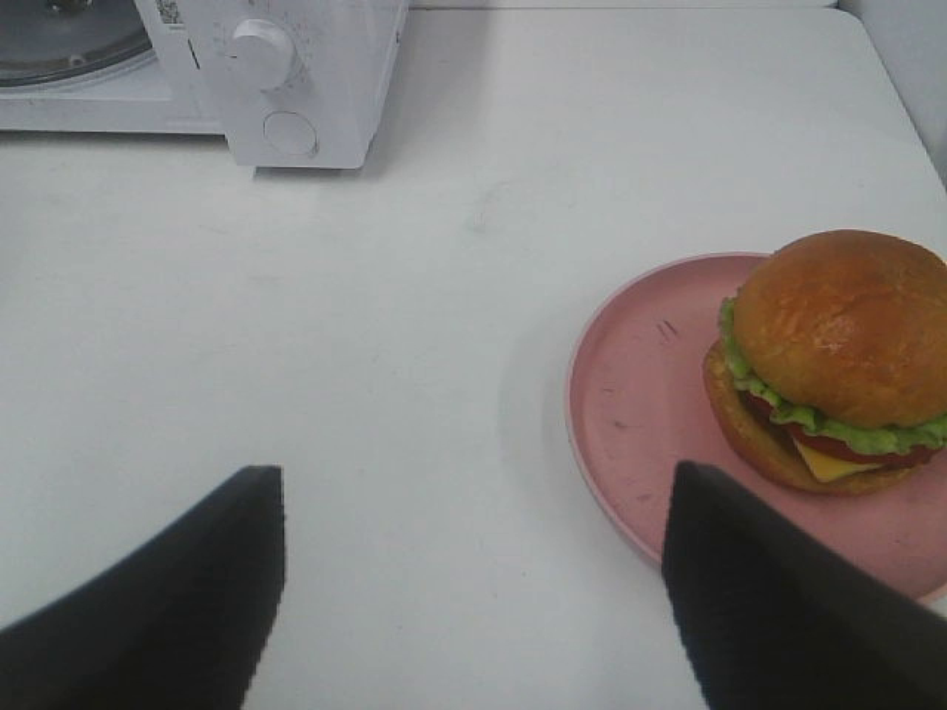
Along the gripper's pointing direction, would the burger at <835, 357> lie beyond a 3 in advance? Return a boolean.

True

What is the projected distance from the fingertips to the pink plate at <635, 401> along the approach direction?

~9.7 in.

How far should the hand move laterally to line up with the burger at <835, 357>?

Right by 5.6 in.

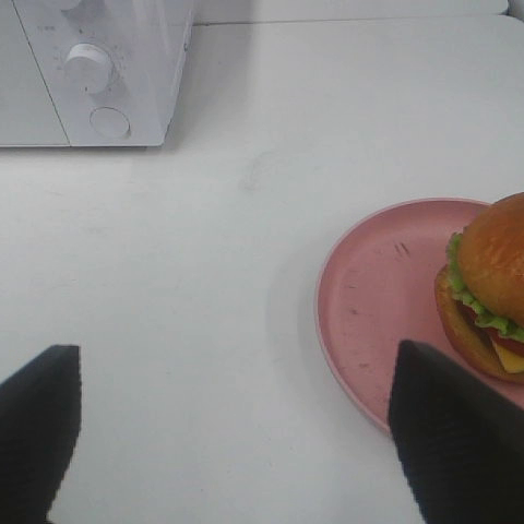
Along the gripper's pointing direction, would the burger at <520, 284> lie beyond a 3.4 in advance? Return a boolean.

True

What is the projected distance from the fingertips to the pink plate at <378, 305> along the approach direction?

~10.0 in.

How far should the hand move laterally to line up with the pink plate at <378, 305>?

Right by 4.3 in.

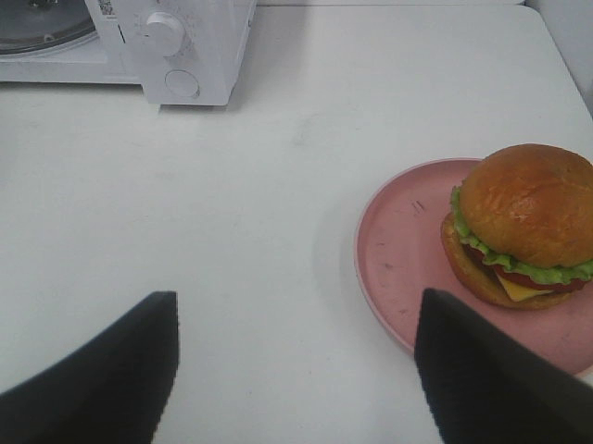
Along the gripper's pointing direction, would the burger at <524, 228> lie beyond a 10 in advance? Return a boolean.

False

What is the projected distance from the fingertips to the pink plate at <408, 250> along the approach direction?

~9.7 in.

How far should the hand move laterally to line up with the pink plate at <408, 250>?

Right by 3.9 in.

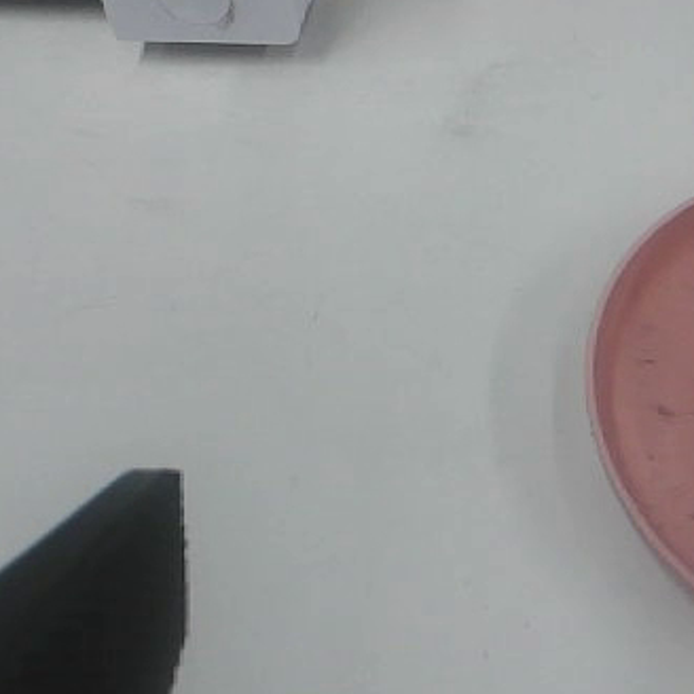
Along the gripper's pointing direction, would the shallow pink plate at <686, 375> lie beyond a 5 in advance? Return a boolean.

True

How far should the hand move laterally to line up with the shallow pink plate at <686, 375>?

Right by 3.6 in.

